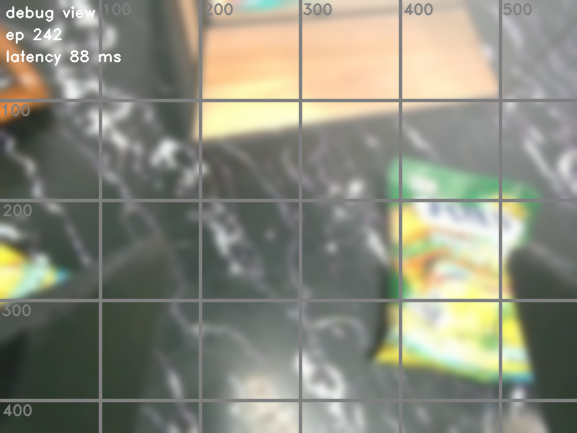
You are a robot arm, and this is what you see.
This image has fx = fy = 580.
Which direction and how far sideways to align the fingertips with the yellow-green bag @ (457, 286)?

8.3 centimeters right

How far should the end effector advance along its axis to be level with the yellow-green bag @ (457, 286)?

approx. 14.3 centimeters

